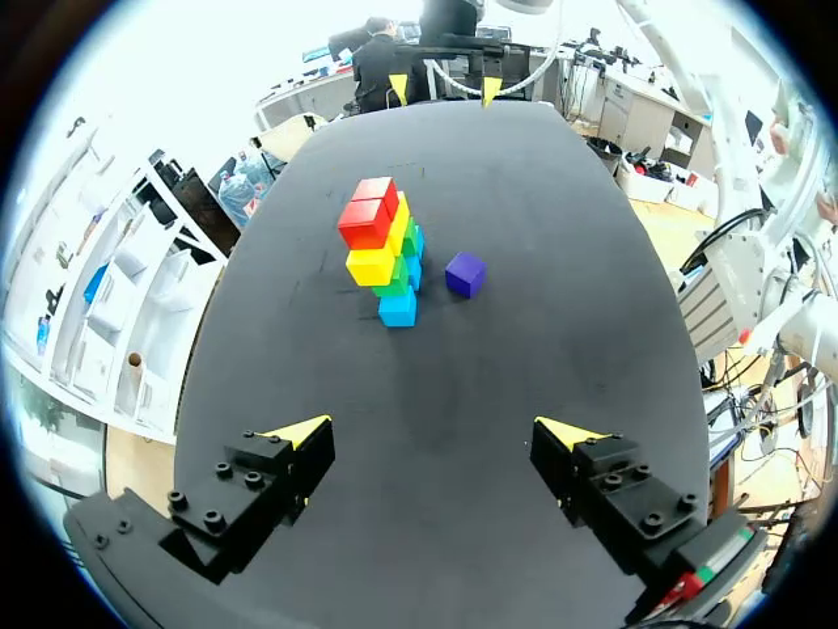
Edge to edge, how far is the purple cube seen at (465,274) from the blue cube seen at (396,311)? 3.6 cm
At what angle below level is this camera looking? 60°
